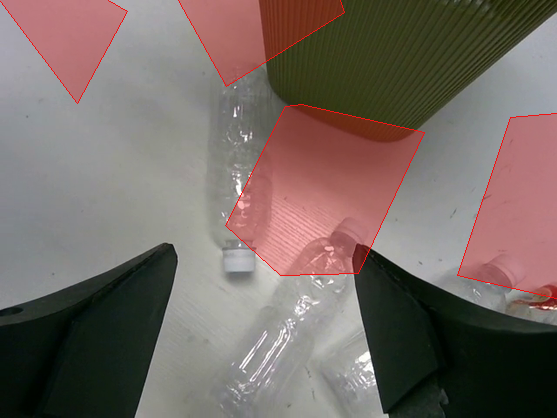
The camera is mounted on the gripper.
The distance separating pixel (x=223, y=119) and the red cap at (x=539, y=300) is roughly 14.5 in.
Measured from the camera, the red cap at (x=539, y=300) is 12.4 in away.
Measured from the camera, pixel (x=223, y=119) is 15.2 in away.
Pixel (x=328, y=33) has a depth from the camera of 10.2 in.
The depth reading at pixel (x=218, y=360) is 13.1 in.
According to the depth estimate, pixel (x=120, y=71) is 15.7 in from the camera.
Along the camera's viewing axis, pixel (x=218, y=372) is 13.0 in out.
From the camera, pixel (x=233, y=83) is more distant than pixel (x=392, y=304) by 11.6 in.
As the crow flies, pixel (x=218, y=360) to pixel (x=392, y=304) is 10.8 in.
